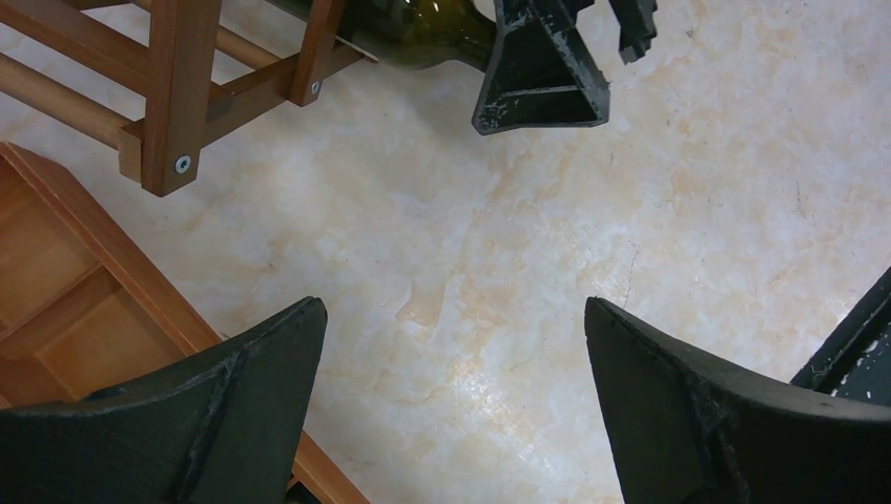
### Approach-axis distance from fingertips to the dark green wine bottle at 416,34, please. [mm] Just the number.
173

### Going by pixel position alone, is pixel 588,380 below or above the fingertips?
below

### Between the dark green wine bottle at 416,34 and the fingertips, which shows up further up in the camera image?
the dark green wine bottle at 416,34

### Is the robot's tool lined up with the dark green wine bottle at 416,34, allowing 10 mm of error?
no

